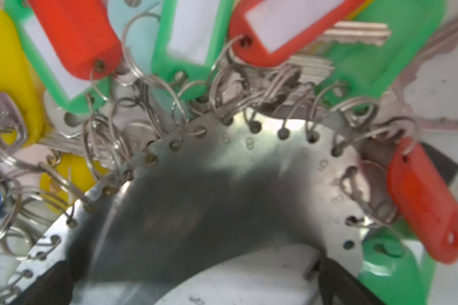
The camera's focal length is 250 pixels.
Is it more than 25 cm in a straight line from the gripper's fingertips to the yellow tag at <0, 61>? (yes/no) no
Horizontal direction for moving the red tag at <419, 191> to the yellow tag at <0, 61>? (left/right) left
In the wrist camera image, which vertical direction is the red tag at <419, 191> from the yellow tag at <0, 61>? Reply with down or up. down
